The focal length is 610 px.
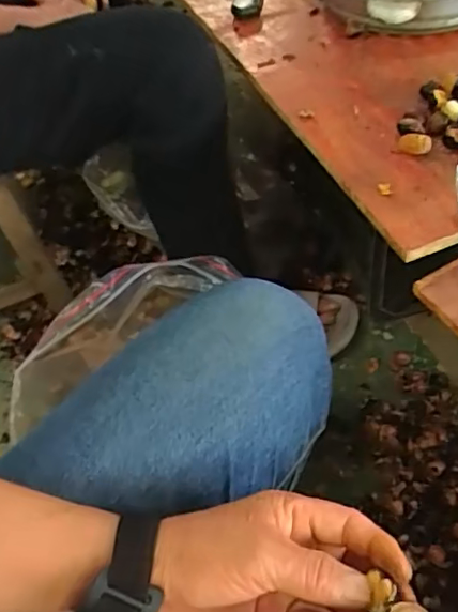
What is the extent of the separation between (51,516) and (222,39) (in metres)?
0.592

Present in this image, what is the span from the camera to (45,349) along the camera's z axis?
1.882 ft

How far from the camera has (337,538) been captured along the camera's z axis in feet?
1.075

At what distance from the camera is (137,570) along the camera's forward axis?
0.312 meters

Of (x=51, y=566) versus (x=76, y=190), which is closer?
(x=51, y=566)

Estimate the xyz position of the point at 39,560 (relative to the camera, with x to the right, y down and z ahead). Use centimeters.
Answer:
(-9.5, 12.8, 31.4)

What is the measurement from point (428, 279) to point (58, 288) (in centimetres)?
65.6

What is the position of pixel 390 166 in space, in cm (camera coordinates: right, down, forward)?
(14.5, -12.5, 54.1)

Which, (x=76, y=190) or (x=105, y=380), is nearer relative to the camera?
(x=105, y=380)

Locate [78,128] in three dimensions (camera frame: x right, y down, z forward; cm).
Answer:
(-15.8, -18.7, 65.9)

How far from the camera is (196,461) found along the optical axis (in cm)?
38.4

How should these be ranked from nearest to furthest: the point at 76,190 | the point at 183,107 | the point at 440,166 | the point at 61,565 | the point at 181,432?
the point at 61,565 < the point at 181,432 < the point at 440,166 < the point at 183,107 < the point at 76,190

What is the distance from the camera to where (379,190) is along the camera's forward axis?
1.700ft

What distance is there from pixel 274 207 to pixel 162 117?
42.5 cm

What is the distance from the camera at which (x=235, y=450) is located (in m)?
0.393

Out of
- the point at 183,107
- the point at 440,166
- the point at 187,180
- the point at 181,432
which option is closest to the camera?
the point at 181,432

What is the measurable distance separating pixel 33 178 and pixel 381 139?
87.5 cm

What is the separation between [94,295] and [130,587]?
0.325 m

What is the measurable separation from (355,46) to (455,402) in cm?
47.9

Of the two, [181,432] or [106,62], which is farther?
[106,62]

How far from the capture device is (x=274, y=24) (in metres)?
0.743

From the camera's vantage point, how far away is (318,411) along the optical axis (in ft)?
1.429

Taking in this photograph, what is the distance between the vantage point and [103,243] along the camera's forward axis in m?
1.076
